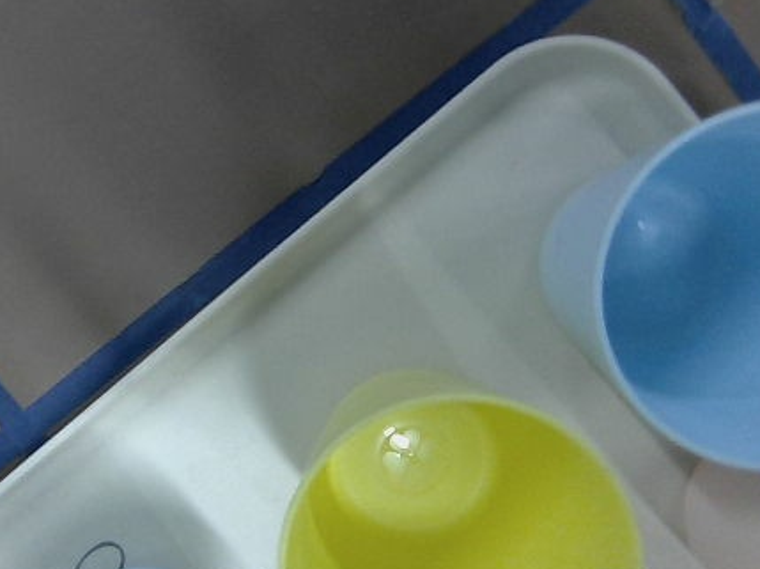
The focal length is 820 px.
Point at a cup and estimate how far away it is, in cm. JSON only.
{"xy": [463, 553], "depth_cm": 22.5}
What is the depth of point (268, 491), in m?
0.25
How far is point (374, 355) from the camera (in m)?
0.24
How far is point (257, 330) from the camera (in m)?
0.24
